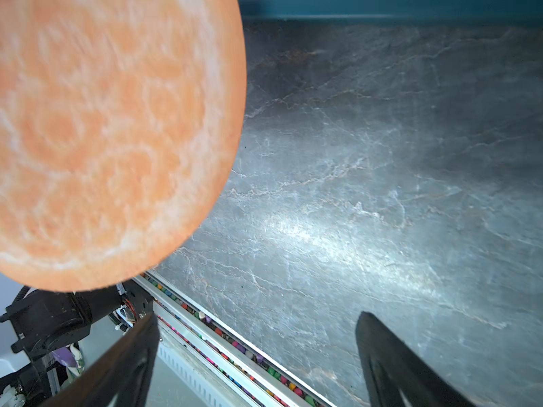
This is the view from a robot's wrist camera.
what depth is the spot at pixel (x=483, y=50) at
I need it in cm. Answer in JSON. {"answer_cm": 13.3}
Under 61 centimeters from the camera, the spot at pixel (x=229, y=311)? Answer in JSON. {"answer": true}
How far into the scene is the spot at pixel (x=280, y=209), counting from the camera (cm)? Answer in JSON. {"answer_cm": 21.6}
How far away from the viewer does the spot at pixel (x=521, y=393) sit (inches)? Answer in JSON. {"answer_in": 6.4}
